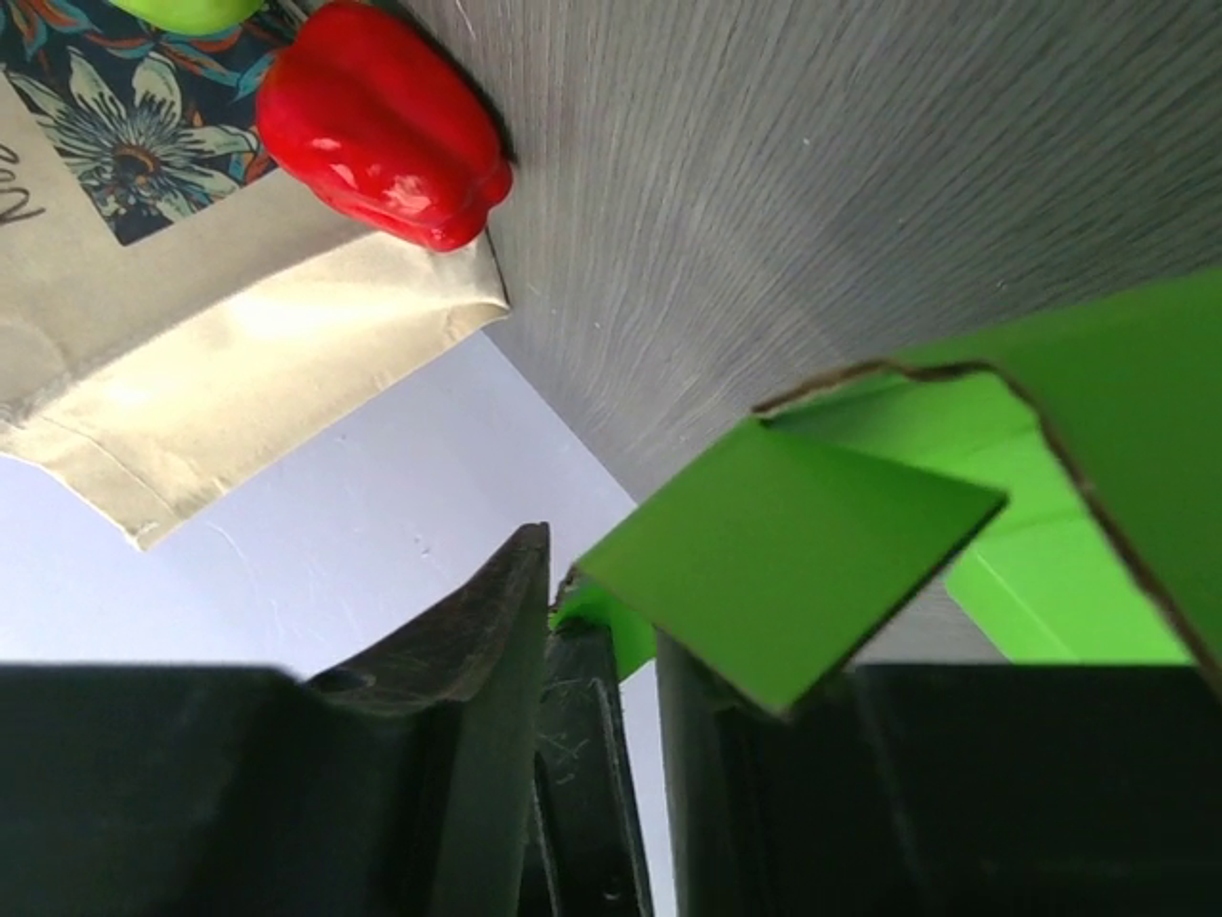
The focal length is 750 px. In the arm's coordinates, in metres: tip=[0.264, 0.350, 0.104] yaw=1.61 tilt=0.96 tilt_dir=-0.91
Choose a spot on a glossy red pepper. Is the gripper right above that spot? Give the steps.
Glossy red pepper: at (367, 115)
Spot straight below the gripper: (907, 286)
Gap right in the picture ≈ -0.175 m
Gap up in the picture ≈ -0.083 m (measured parallel to the ground, though from here the point appears above the landing spot)
Picture right, in the arm's axes = (cos(yaw), sin(yaw)) = (cos(1.61), sin(1.61)) = (-0.039, 0.999)
Picture up, in the arm's axes = (-sin(yaw), cos(yaw)) = (-0.999, -0.039)
Move = gap right × picture right + gap up × picture up = -0.175 × (-0.039, 0.999) + (-0.083) × (-0.999, -0.039) = (0.090, -0.172) m
New position = tip + move = (0.264, 0.350) + (0.090, -0.172) = (0.354, 0.178) m
Distance to move = √(0.090² + (-0.172)²) = 0.194 m
Lined up (within 0.02 m)? 0.194 ≥ 0.02, so no
